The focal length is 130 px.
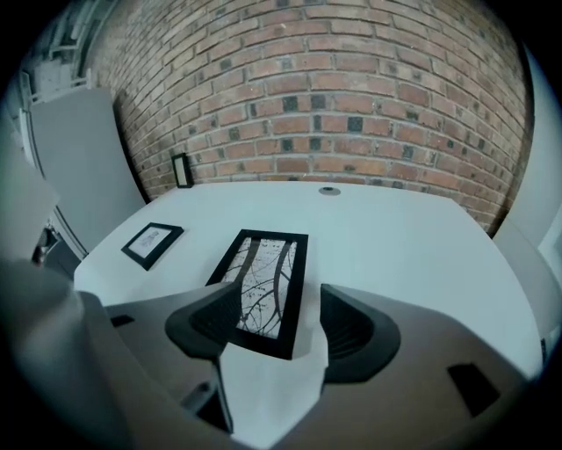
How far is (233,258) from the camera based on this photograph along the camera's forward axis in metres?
0.181

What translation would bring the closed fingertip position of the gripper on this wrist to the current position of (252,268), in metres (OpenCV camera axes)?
(-0.028, 0.008, 0.061)

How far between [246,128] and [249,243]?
378mm

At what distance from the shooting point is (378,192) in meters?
0.319

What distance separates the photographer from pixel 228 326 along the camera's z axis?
70 millimetres

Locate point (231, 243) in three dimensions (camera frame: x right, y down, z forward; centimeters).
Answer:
(-8.3, 3.7, 22.3)

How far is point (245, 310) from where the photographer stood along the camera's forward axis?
12.4 centimetres

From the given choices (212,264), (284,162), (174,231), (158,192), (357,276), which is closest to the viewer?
(357,276)

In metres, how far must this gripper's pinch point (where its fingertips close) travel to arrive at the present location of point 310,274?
0.075

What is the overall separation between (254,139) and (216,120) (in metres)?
0.160

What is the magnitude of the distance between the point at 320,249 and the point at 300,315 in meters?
0.101

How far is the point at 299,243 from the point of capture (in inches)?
7.57

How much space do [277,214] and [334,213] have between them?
0.118m

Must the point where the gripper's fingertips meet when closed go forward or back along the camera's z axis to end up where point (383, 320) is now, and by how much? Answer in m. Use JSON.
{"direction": "back", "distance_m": 0.062}

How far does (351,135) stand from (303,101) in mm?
166

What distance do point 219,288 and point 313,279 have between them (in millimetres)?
119

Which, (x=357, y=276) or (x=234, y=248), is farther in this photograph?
(x=234, y=248)

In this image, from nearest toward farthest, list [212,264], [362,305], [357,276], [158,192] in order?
[362,305] → [357,276] → [212,264] → [158,192]

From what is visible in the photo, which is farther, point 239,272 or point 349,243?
point 349,243

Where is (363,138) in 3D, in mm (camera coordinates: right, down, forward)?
(243, -239, 304)

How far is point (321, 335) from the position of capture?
105mm

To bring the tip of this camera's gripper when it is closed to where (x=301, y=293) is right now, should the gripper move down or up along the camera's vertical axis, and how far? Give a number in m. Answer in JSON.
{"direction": "down", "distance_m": 0.026}

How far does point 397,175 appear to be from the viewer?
0.328 meters

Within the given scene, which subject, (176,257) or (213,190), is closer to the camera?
(176,257)

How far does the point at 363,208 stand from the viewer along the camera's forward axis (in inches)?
10.52

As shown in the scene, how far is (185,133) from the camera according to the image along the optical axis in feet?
1.359

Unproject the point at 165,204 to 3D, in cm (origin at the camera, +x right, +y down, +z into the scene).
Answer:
(-43.9, -6.8, 42.0)
